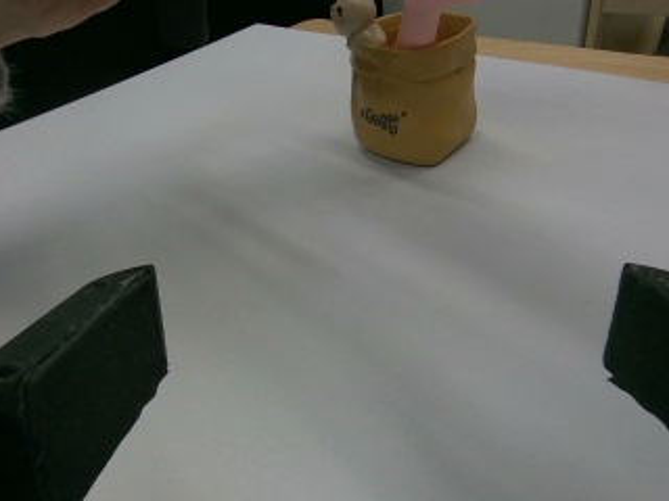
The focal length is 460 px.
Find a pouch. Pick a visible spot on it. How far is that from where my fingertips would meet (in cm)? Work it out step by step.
Where the fingertips would meet: at (378, 276), depth ≈ 11.2 cm
Pouch: at (417, 99), depth ≈ 26.8 cm
Ahead = object depth - fingertip depth = 26.8 - 11.2 = 15.6 cm
Right of the fingertips ≈ 3.5 cm
Down from the fingertips ≈ -9.6 cm
Straight-line distance = √(ahead² + right² + down²) = √(15.6² + 3.5² + (-9.6)²) = 18.6 cm
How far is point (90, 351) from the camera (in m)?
0.066
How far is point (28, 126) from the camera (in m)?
0.506
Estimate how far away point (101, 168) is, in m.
0.389
